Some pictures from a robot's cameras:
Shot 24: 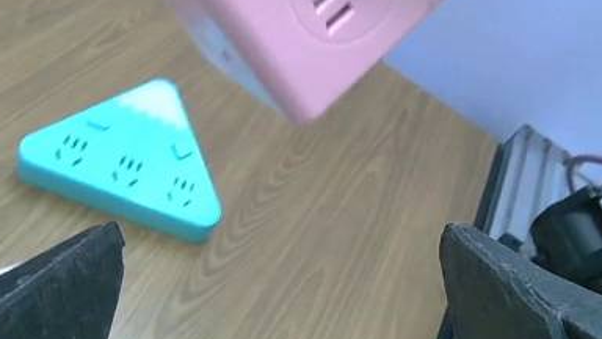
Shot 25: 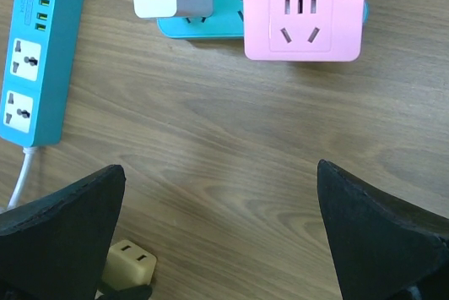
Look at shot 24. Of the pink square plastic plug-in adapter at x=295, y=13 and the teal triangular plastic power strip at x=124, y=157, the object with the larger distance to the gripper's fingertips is the teal triangular plastic power strip.
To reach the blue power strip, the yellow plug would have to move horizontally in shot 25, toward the left.
